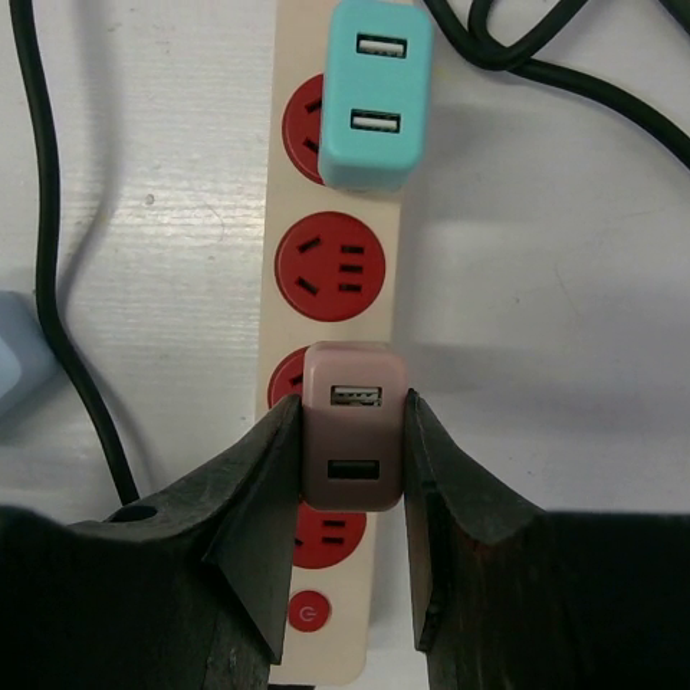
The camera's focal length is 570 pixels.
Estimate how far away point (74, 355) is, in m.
0.230
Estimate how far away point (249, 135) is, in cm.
21.7
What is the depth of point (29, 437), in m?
0.240
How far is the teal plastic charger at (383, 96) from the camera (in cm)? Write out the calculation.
Actual size ≈ 2.6 cm
Edges: (322, 92), (428, 99)
Apparent size = √((428 - 322)² + (99 - 92)²) = 106 px
Distance from the camera = focal length · actual size / apparent size = 570 · 2.6 / 106 = 14.0 cm
